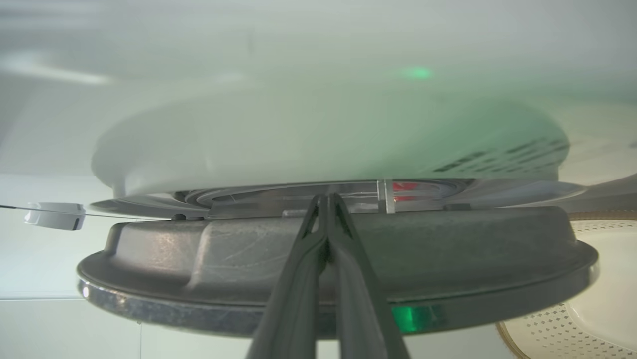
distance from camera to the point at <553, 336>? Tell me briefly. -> Maybe 39.1 cm.
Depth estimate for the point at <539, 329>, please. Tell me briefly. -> 40.6 cm.
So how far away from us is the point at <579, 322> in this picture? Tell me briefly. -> It's about 36.6 cm away.
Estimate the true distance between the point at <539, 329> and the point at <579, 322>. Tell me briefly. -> Best guess: 5.8 cm.
